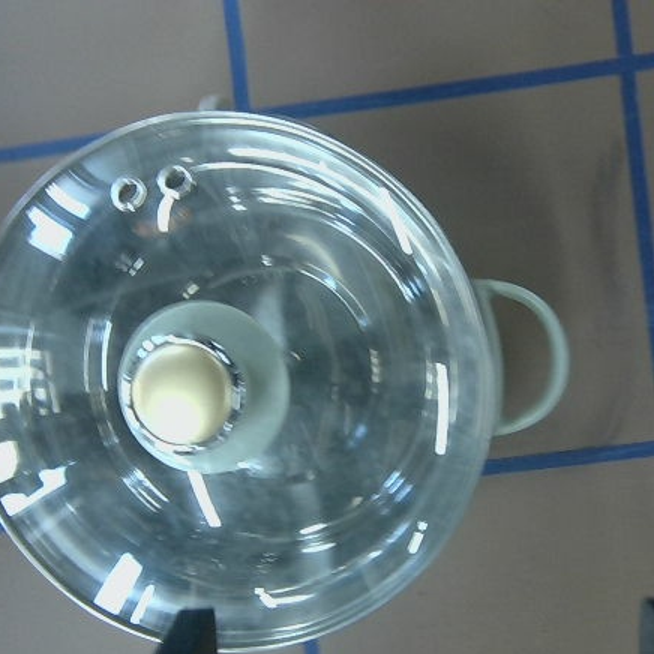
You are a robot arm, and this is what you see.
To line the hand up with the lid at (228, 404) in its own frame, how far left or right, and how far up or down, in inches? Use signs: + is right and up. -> [-2.6, 1.3]
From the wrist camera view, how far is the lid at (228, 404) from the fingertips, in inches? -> 5.2
